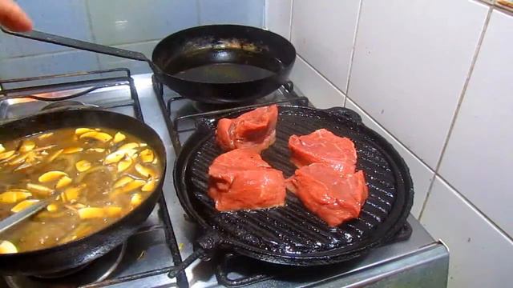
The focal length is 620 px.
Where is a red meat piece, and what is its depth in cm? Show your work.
Location: (329, 192)
Edge pixels: (288, 178), (362, 204)
Span in the image = √((362 - 288)² + (204 - 178)²) = 78 px
Actual span ≈ 9.5 cm
Depth = focal length · actual span / span in the image = 620 · 9.5 / 78 = 75.5 cm
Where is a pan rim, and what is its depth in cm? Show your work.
Location: (305, 256)
Edge pixels: (178, 196), (409, 210)
Span in the image = √((409 - 178)² + (210 - 196)²) = 231 px
Actual span ≈ 27.2 cm
Depth = focal length · actual span / span in the image = 620 · 27.2 / 231 = 73.0 cm
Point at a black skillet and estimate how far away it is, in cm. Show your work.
Location: (295, 219)
Edge pixels: (179, 200), (413, 193)
Span in the image = √((413 - 179)² + (200 - 193)²) = 234 px
Actual span ≈ 28.4 cm
Depth = focal length · actual span / span in the image = 620 · 28.4 / 234 = 75.2 cm
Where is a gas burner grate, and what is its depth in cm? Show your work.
Location: (216, 109)
Edge pixels: (166, 117), (305, 98)
Span in the image = √((305 - 166)² + (117 - 98)²) = 140 px
Actual span ≈ 22.4 cm
Depth = focal length · actual span / span in the image = 620 · 22.4 / 140 = 99.2 cm
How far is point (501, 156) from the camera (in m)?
0.71
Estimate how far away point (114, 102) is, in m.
1.02
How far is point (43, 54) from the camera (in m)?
1.05
